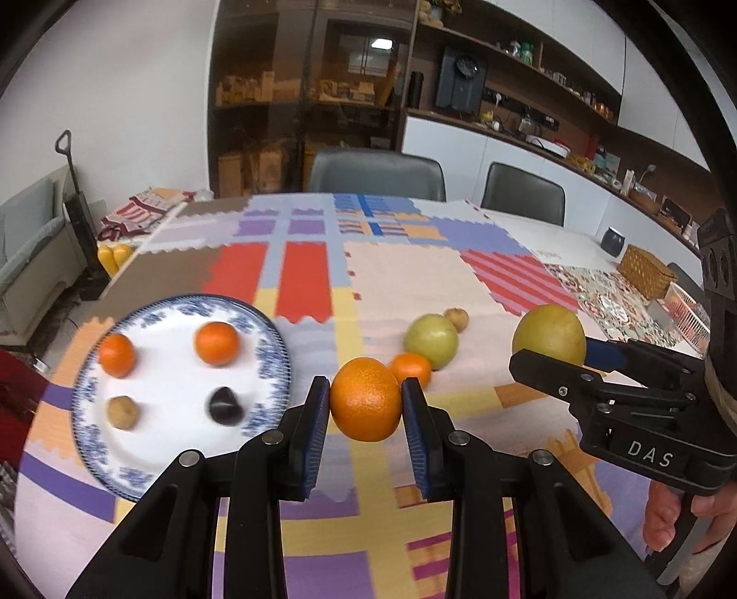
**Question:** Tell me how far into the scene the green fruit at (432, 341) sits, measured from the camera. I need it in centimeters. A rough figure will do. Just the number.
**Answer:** 23

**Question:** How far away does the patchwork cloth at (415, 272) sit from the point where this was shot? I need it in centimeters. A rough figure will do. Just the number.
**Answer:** 38

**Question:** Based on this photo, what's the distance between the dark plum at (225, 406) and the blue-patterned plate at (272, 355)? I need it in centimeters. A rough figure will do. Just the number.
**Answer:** 7

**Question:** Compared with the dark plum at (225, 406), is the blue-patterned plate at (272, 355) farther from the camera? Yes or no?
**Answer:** yes

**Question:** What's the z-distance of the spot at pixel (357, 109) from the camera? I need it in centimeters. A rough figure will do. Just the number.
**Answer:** 103

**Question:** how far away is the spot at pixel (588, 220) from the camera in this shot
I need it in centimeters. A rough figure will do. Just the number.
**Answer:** 137

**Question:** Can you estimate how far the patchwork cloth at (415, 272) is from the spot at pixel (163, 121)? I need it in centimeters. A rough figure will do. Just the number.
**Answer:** 162

